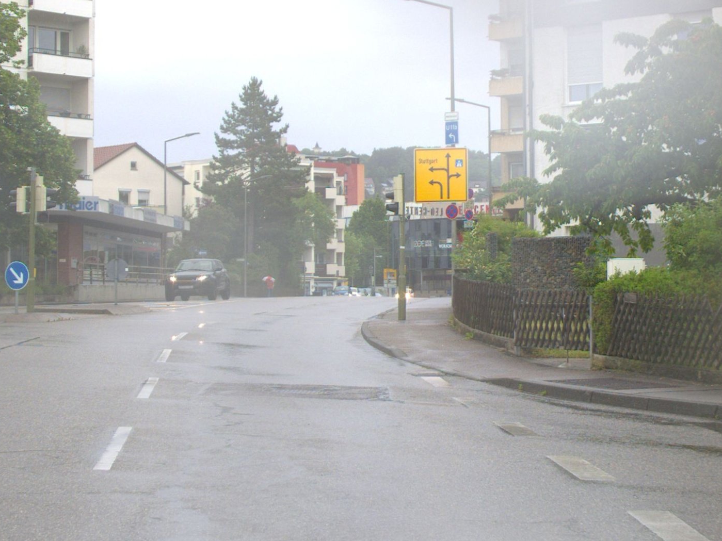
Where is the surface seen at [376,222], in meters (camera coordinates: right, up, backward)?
(0.43, 1.32, -48.66)

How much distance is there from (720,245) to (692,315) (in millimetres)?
1580

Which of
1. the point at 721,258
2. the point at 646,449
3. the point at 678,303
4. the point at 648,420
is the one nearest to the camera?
the point at 646,449

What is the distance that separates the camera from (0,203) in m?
62.3

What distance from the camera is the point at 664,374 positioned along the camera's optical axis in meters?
20.8

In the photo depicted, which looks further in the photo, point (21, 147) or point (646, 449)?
point (21, 147)

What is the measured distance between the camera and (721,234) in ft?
71.5

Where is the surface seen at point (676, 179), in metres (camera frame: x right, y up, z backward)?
(5.43, 1.55, -30.45)

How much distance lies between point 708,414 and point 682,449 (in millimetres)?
3138

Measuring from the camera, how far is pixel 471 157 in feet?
159

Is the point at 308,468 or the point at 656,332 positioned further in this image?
the point at 656,332

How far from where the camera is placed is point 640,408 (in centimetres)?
1823

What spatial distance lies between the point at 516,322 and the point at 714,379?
6.95m

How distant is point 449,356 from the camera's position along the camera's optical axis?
2503 cm

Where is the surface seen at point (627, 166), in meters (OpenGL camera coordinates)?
(4.17, 1.61, -27.74)

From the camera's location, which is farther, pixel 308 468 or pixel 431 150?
pixel 431 150

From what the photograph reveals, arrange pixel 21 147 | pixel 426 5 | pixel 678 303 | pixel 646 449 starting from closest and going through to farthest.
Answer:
pixel 646 449 → pixel 678 303 → pixel 426 5 → pixel 21 147

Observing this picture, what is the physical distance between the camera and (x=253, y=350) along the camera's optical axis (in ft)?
85.7

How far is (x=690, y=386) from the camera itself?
1934 centimetres

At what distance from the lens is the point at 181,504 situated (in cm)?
1065

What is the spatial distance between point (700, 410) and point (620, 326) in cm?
448

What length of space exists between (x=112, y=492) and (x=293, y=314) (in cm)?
3778

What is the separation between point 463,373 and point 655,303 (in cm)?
300
